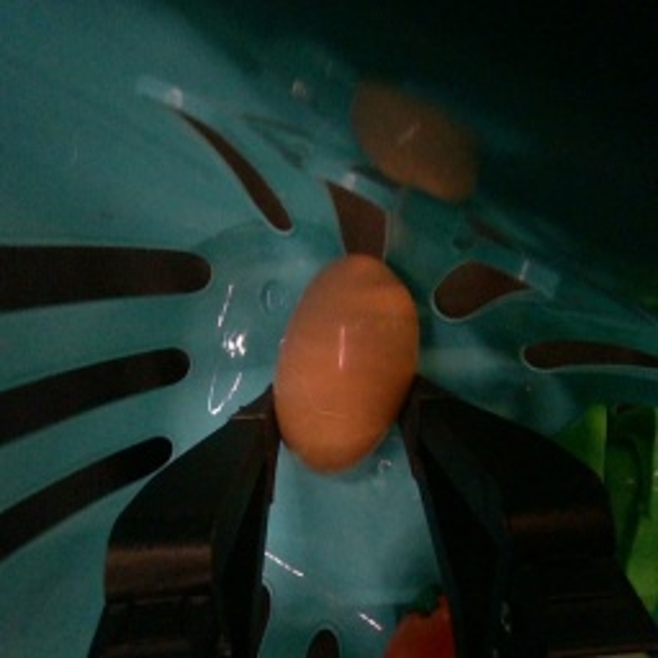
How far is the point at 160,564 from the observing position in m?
0.07

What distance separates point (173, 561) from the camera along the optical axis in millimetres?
69

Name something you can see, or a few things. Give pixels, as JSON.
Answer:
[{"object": "orange-brown egg", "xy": [348, 361]}, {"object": "teal slotted basket", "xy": [104, 181]}]

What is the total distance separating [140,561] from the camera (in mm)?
69

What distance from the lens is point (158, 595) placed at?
69 millimetres

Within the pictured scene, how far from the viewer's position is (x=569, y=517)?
2.81 inches
